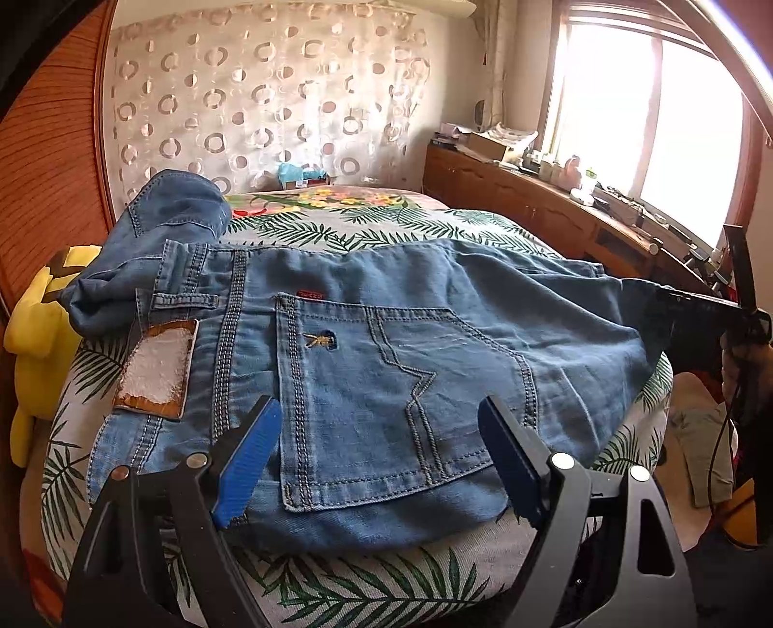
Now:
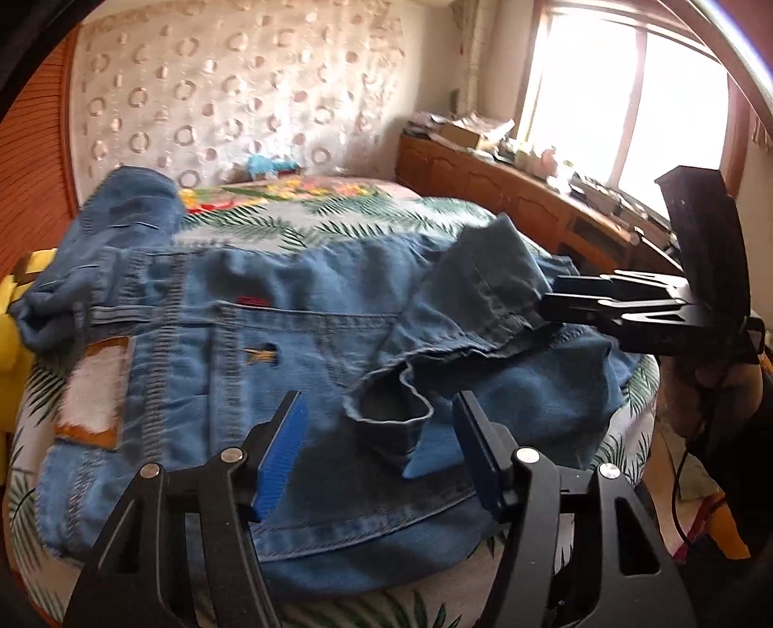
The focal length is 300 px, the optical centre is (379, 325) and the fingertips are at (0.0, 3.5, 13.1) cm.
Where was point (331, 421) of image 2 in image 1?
[383, 394]
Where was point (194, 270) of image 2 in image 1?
[254, 265]
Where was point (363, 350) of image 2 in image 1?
[408, 337]
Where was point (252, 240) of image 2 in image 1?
[298, 243]
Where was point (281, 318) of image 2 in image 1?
[336, 309]
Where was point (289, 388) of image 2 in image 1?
[344, 368]
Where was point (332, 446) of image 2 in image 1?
[384, 415]
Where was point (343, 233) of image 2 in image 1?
[382, 240]
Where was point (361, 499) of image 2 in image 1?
[409, 459]
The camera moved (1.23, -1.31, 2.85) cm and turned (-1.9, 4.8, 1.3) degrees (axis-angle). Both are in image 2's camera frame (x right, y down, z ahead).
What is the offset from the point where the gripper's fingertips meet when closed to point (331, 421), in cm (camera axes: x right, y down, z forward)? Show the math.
Same point in image 1: (383, 394)
Lens distortion: too large to triangulate
Depth ≈ 13.9 cm
Right of the camera ≈ -2.4 cm
Down from the camera ≈ 4.6 cm
Offset = (right, down, depth) - fingertips = (-2.4, 4.6, 13.9) - (0.0, 3.5, 13.1) = (-2.4, 1.1, 0.8) cm
If I closed now, would that point be between the fingertips? maybe
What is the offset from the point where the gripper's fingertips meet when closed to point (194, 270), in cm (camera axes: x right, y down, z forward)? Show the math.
Same point in image 1: (254, 265)
Lens distortion: too large to triangulate
Depth ≈ 17.5 cm
Right of the camera ≈ -12.7 cm
Down from the camera ≈ -3.8 cm
Offset = (right, down, depth) - fingertips = (-12.7, -3.8, 17.5) - (0.0, 3.5, 13.1) = (-12.7, -7.3, 4.4) cm
If I closed now, would that point be between the fingertips? no
